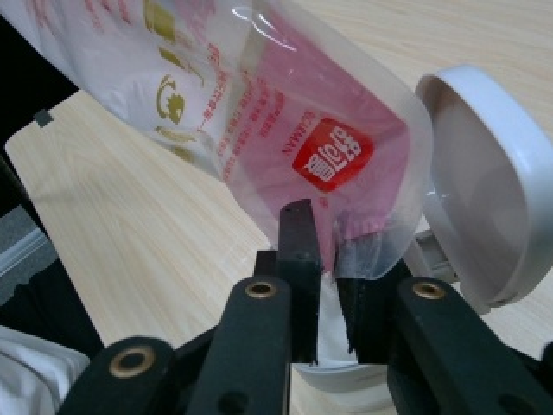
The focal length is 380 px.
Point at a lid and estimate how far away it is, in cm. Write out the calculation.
Position in the image: (496, 189)
Edges: (443, 71), (535, 285)
Span in pixels = √((535 - 443)² + (285 - 71)²) = 233 px
Physical span ≈ 7.2 cm
Depth = focal length · physical span / span in pixels = 380 · 7.2 / 233 = 11.7 cm
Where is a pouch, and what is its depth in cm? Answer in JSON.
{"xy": [272, 130], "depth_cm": 10.7}
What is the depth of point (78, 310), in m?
0.411
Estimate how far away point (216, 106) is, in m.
0.116
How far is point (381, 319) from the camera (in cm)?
7.9
